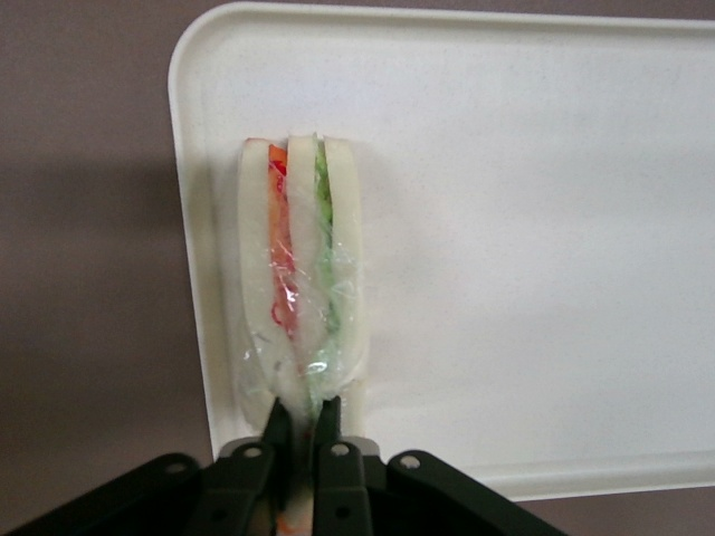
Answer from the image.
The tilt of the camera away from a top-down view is 19 degrees.
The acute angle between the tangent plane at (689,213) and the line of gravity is 90 degrees.
